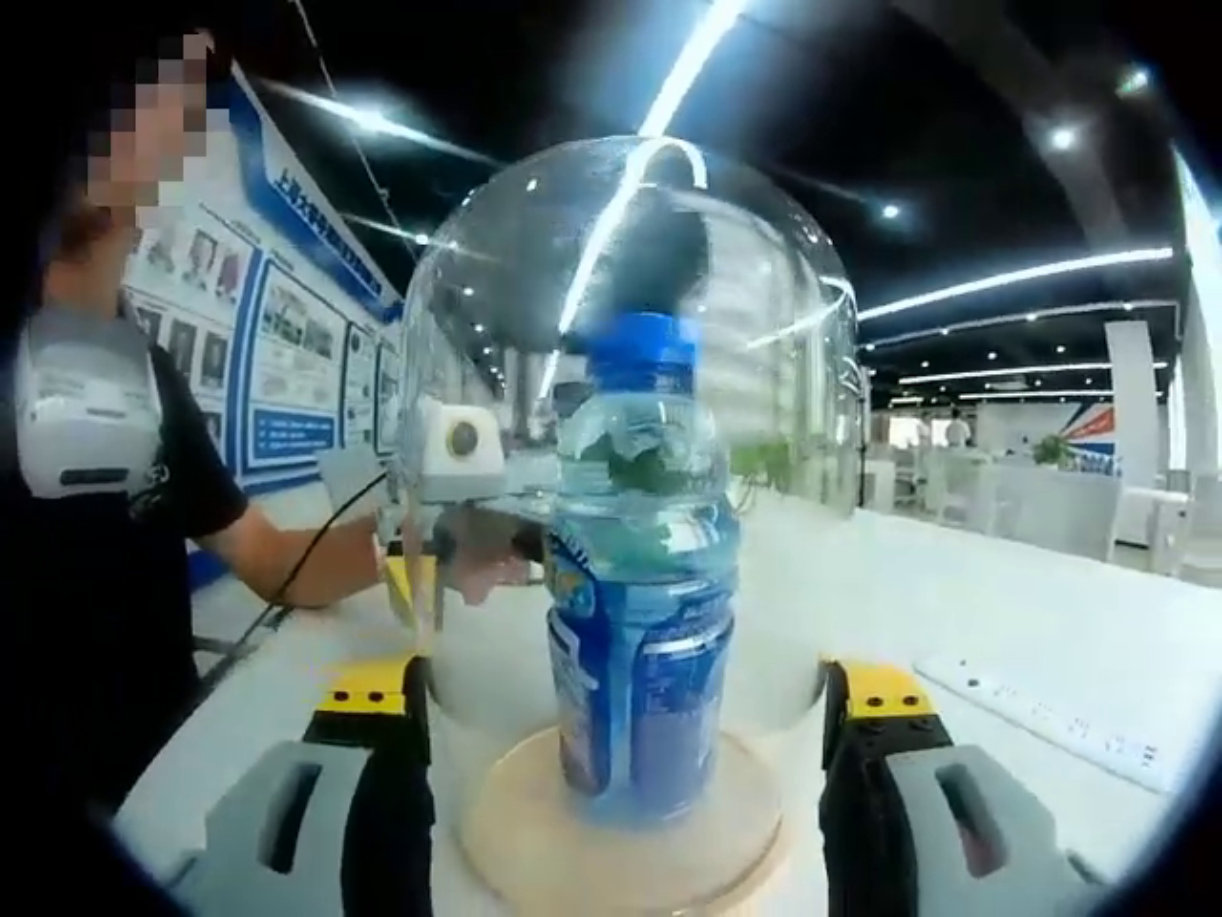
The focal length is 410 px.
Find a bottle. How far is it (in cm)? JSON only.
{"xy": [642, 535], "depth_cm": 11.3}
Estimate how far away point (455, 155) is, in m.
1.961
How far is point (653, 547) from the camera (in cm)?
11.3
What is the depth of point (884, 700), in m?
0.069
